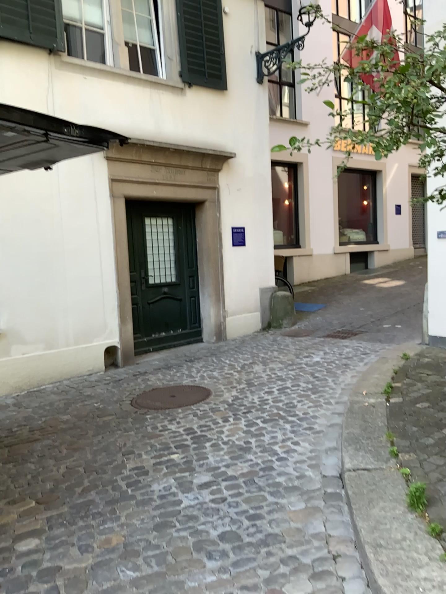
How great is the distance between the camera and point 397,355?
4961 mm

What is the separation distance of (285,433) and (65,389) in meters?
2.51

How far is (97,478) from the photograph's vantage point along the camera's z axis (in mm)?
2943

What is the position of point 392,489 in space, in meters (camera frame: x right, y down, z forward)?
(0.83, 0.96, 2.44)

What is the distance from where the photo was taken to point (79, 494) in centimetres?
276

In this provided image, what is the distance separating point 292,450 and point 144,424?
121 centimetres

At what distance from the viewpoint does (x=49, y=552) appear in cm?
224

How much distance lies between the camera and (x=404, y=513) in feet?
7.29

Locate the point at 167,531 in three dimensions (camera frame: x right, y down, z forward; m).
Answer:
(-0.27, 1.12, 2.34)

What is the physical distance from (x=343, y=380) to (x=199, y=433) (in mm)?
1597

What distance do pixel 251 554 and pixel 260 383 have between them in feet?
8.38

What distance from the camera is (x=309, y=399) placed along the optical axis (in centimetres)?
412

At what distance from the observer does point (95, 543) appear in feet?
7.49

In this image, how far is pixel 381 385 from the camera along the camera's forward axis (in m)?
4.04

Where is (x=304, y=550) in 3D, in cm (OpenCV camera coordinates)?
(35, 111, 216)

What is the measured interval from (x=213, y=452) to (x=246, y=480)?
0.44 m

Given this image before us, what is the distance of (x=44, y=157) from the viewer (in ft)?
9.85
